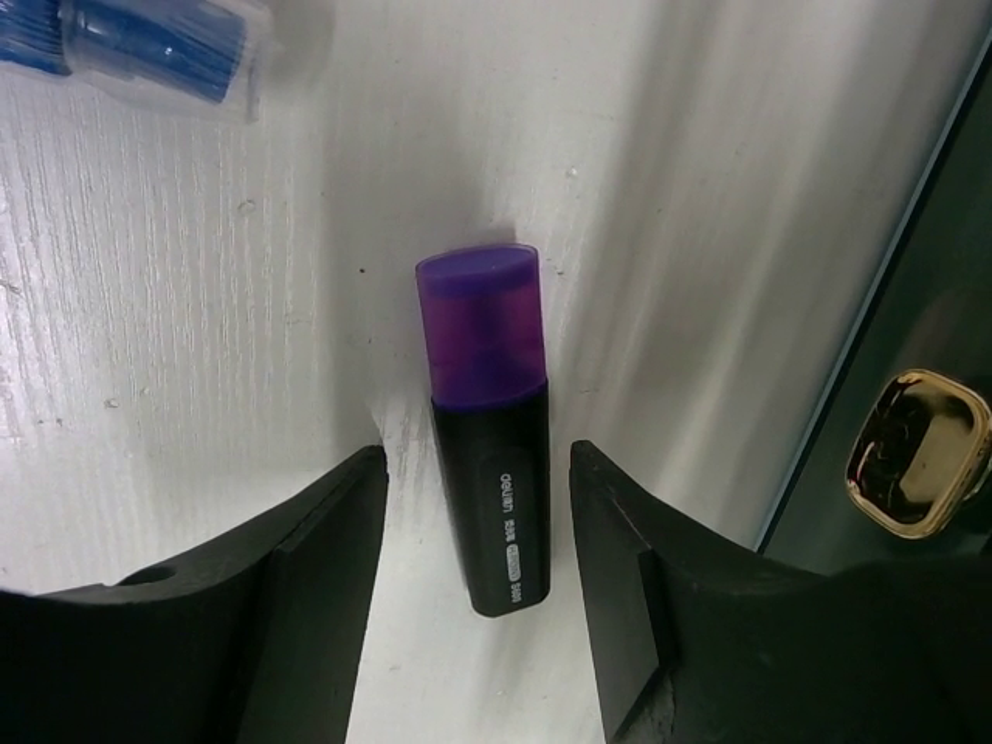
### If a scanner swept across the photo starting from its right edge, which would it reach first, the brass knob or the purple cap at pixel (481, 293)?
the brass knob

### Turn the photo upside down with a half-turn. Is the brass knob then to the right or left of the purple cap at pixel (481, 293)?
left

